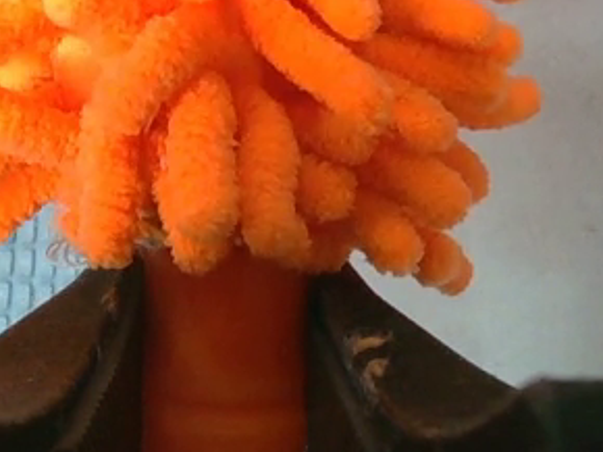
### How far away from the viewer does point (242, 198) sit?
10.0 cm.

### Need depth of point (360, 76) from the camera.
10.1 cm.

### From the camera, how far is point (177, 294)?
11.1 cm.

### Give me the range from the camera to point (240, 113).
10.3 cm.

